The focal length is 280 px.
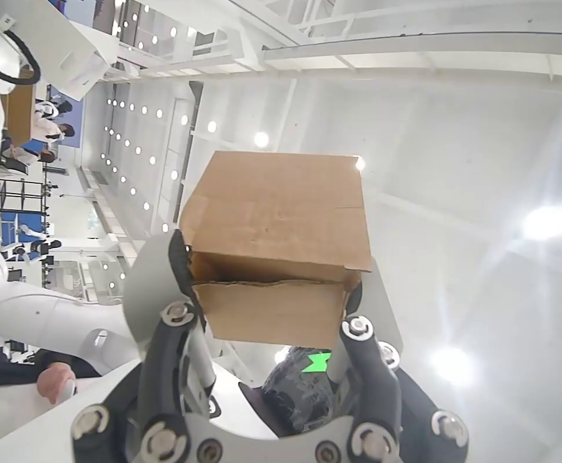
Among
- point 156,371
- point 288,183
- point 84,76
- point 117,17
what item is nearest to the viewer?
point 156,371

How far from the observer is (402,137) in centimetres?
579.1

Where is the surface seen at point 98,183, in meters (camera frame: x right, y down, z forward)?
(-5.368, -1.419, 7.998)

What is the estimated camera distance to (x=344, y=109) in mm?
6458

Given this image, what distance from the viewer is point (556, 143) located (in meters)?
4.480

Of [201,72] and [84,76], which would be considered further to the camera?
[201,72]

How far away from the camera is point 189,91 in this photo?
821.0 cm

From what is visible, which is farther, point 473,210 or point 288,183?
point 473,210

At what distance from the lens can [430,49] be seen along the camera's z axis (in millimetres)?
4833

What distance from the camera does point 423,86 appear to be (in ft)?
18.048

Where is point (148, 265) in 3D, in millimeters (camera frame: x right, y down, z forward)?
(-48, 12, 98)

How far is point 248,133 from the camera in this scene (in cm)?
799.4

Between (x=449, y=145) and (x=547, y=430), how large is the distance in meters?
5.465

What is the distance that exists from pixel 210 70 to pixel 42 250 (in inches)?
238.04

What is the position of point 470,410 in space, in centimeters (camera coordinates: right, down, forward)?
(366.5, 342.4, 498.2)

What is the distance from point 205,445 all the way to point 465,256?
622.6cm

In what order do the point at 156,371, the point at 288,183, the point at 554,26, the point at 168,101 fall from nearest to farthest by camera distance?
the point at 156,371
the point at 288,183
the point at 554,26
the point at 168,101

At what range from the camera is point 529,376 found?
464.1 cm

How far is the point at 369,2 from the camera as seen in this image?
5993 mm

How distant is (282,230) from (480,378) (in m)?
6.780

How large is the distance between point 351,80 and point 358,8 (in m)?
1.465

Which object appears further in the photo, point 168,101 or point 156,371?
point 168,101

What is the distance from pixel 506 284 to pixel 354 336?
20.817 feet
